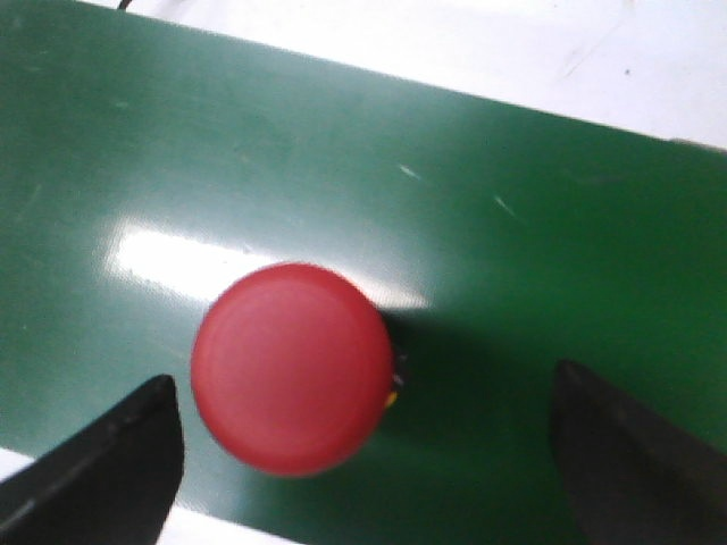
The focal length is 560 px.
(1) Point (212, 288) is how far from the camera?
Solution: Estimated at 18 cm.
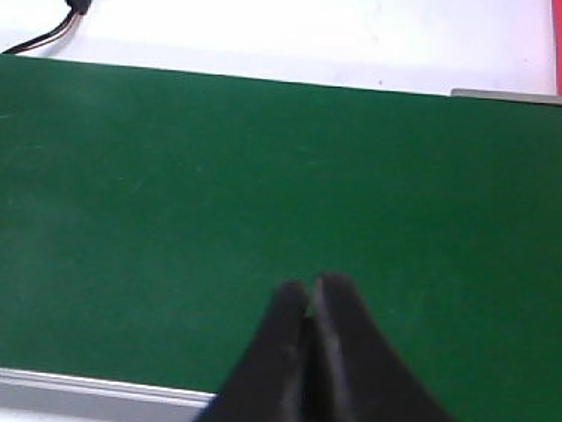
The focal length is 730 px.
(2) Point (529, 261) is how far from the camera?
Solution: Estimated at 30 cm.
